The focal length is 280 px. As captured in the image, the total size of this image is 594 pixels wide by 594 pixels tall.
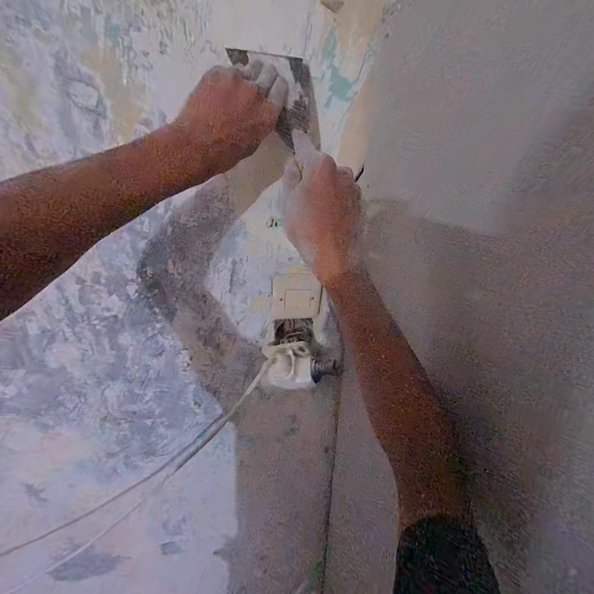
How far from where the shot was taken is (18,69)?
0.283 m

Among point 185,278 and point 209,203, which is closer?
point 209,203

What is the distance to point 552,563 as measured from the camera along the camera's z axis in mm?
179

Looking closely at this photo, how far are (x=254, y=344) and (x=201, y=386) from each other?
0.129 m

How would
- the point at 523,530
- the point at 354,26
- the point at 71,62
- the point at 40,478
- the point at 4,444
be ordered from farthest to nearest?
the point at 40,478
the point at 4,444
the point at 354,26
the point at 71,62
the point at 523,530

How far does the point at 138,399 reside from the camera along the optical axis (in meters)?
0.493

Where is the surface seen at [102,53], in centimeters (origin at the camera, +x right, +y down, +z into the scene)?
(-20.4, -25.4, 29.0)

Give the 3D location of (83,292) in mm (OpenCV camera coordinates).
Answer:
(-301, -6, 391)

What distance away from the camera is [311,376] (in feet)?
1.460

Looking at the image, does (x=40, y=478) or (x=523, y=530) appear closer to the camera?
(x=523, y=530)

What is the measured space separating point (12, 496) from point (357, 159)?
0.857m

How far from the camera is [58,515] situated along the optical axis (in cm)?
57.8

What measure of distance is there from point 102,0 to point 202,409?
22.50 inches

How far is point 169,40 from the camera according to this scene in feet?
0.975

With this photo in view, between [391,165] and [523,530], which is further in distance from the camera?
[391,165]

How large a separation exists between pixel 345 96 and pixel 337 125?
33 mm

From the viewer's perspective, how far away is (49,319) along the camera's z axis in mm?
398

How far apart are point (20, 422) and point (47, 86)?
51.5 cm

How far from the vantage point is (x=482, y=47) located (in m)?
0.278

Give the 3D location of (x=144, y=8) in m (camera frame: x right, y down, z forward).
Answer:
(-0.155, -0.294, 0.282)

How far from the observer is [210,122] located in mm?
234

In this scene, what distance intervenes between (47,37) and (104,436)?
581 millimetres

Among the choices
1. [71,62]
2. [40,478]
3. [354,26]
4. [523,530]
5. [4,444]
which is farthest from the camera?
[40,478]
